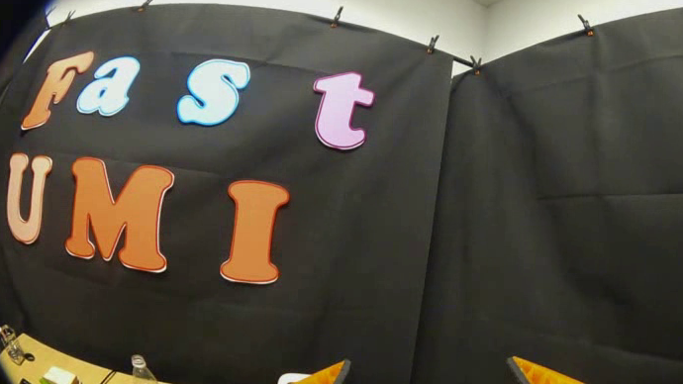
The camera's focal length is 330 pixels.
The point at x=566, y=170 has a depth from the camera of 64 cm.
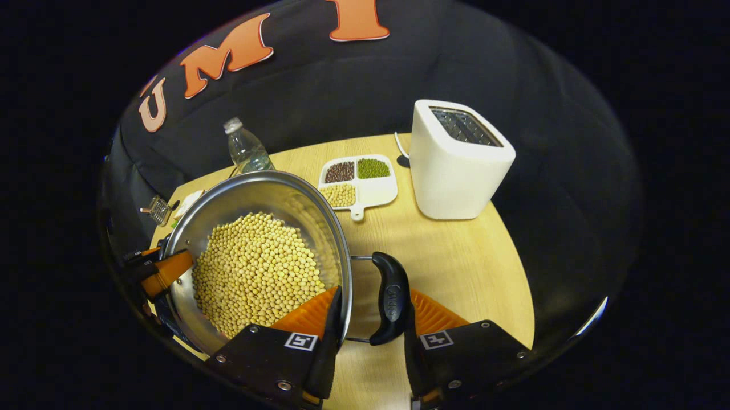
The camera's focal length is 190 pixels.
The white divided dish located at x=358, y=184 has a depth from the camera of 39 cm.
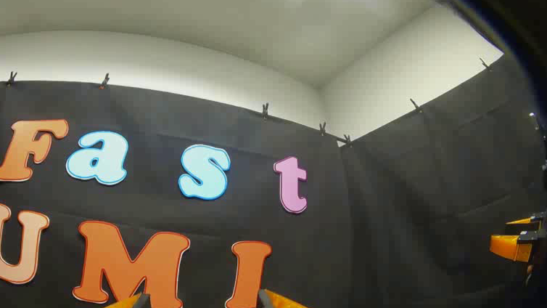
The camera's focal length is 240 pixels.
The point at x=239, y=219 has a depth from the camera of 67 cm.
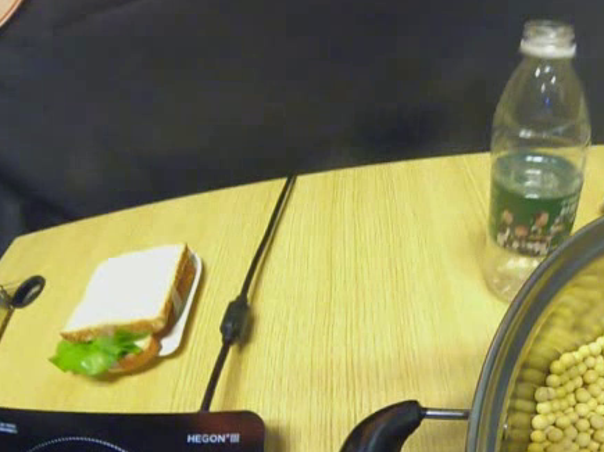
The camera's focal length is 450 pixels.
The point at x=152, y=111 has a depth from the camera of 53 cm.
